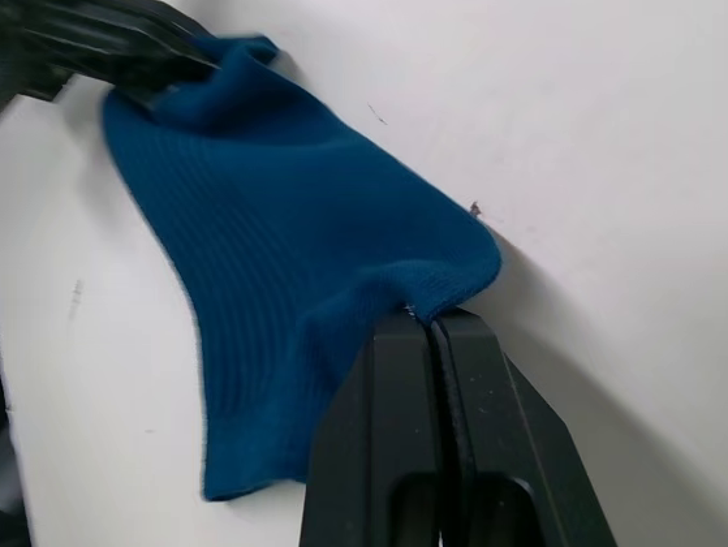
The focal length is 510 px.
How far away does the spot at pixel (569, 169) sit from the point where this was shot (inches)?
~4.6 in
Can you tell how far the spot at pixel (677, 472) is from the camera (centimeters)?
~9.1 cm
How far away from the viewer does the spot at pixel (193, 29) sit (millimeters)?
~187 mm
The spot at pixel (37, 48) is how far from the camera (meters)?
~0.183 m
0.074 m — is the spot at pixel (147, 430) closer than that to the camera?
no
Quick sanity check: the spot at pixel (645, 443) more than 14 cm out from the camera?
no
